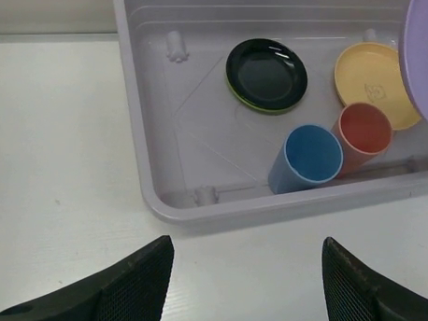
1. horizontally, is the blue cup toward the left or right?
Right
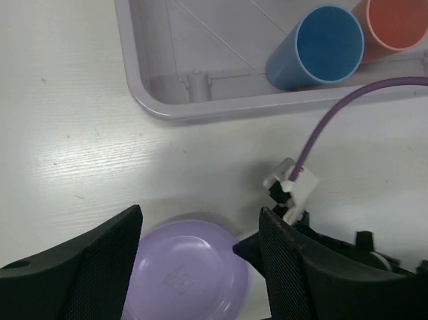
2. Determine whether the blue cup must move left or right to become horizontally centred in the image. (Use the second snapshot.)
Left
